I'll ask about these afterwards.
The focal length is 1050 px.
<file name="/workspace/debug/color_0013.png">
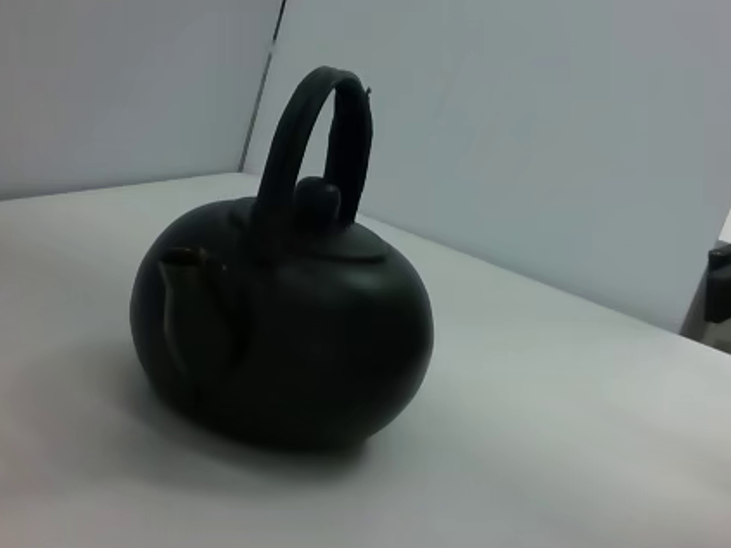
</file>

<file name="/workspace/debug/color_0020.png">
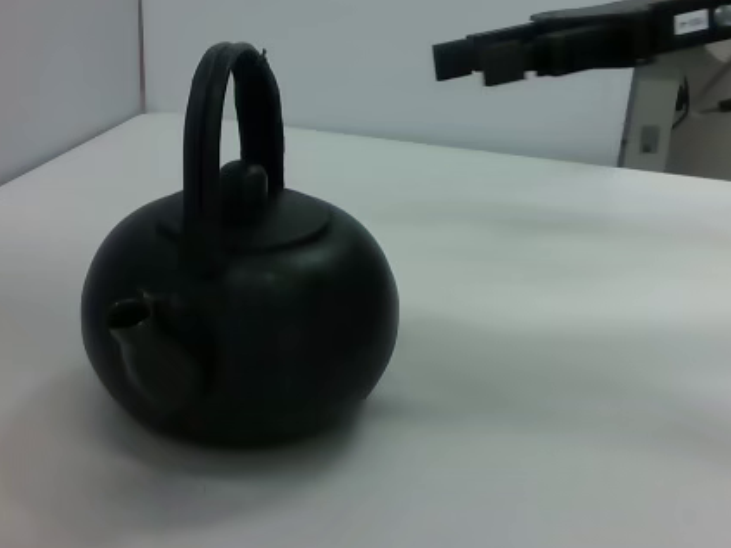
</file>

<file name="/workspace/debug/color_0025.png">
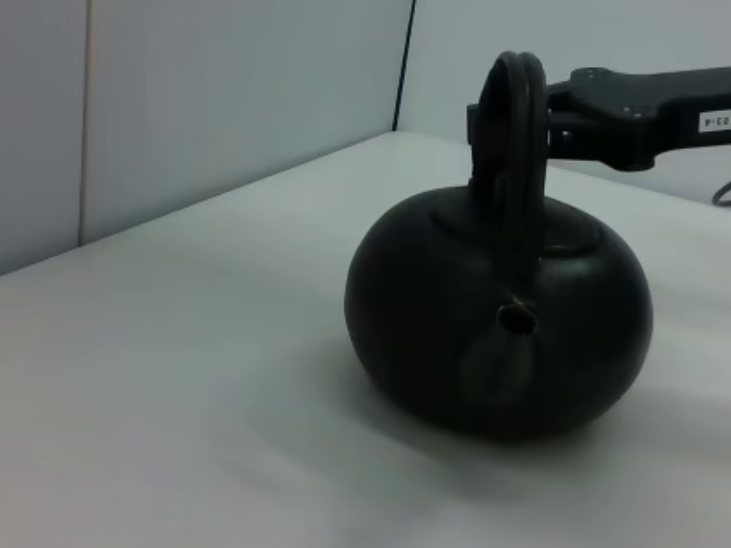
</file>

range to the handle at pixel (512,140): 40.7 centimeters.
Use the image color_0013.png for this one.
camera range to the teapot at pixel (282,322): 40.6 centimeters.
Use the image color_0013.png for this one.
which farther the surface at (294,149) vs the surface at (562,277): The surface at (562,277).
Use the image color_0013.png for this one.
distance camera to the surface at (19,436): 39.4 centimeters.
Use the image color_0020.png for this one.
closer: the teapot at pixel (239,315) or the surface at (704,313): The teapot at pixel (239,315).
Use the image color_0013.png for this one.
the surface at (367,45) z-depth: 87.7 centimeters.
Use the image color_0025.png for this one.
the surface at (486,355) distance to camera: 40.8 centimeters.
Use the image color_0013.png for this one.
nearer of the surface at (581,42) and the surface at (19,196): The surface at (19,196).
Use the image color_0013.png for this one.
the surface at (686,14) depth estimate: 78.6 centimeters.
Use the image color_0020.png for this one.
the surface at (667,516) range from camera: 40.8 centimeters.
